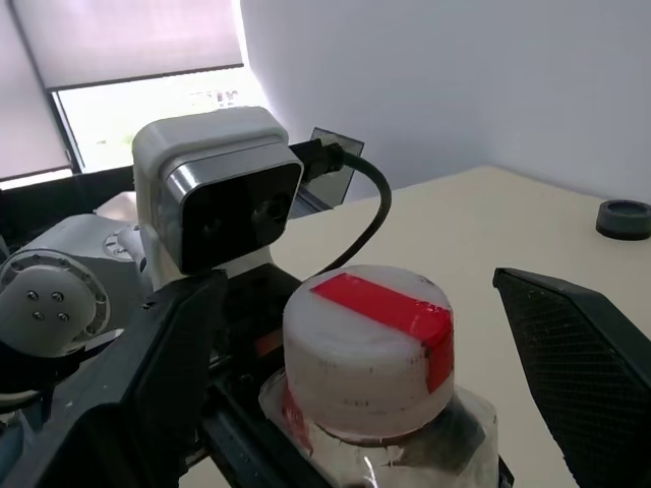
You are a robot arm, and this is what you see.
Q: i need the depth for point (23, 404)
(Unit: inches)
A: 9.5 in
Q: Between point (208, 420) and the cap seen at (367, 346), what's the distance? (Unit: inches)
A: 2.7 in
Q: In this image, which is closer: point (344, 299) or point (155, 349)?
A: Point (155, 349)
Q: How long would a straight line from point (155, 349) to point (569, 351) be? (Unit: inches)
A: 2.9 in
